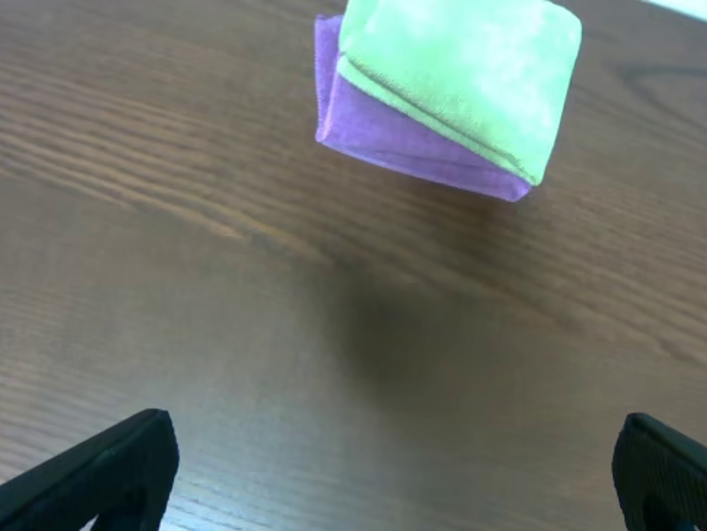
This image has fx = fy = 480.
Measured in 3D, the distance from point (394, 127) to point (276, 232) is 0.105 m.
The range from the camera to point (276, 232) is 0.330 m.
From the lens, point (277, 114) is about 0.359 m away.
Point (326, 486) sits 0.282 m from the camera.
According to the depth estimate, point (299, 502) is 0.278 m from the camera.
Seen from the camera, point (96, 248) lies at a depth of 0.314 m.
